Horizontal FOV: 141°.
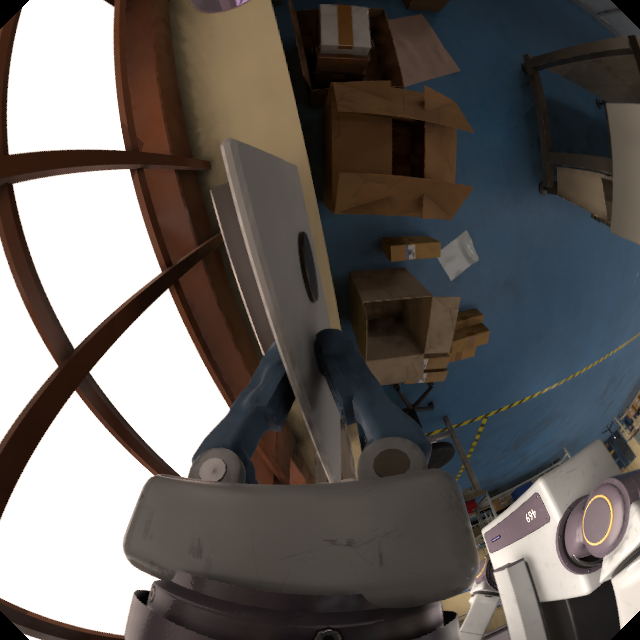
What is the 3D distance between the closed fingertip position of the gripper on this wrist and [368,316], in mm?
1342

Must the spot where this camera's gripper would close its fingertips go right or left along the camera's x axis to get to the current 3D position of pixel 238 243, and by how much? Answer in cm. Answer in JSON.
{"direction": "left", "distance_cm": 5.2}

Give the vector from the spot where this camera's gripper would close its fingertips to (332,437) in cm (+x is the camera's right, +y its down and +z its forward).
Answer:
(1.0, 4.8, 0.6)

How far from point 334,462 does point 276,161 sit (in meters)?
0.142

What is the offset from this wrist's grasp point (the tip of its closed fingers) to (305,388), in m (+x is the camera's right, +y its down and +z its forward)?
(-0.001, 0.008, -0.038)

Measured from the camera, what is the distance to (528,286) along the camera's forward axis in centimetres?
138.6

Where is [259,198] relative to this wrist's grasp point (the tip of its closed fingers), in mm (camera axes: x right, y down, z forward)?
(-12, -46, -60)

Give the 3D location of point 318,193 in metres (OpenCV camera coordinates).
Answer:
(-0.007, -0.582, 1.104)

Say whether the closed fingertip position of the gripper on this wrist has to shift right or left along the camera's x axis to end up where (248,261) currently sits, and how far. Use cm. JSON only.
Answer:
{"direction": "left", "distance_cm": 4.6}

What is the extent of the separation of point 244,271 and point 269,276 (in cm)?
12.2

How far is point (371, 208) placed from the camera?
2.356 feet

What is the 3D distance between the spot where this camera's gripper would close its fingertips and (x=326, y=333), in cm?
1.7

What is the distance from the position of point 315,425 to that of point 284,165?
11.2 cm

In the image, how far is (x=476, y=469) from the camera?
274.1 centimetres

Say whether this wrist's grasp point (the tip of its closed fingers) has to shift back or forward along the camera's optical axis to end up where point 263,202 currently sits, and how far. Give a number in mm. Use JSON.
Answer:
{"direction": "back", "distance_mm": 57}

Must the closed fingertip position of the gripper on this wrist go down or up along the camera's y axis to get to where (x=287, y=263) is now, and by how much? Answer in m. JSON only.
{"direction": "up", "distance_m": 0.033}

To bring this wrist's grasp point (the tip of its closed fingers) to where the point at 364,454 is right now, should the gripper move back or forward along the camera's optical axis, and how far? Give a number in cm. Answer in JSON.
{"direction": "back", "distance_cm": 6.1}

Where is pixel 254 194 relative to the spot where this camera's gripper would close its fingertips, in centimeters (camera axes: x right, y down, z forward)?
(-1.3, -4.5, -6.4)

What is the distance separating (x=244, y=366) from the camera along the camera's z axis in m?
0.256

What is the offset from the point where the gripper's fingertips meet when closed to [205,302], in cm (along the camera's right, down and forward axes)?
(-9.9, -3.0, 9.6)
